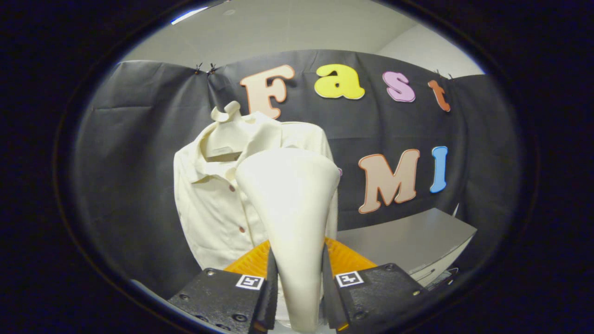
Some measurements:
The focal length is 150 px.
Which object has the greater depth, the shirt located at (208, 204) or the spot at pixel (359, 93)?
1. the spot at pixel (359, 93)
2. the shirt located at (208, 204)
1
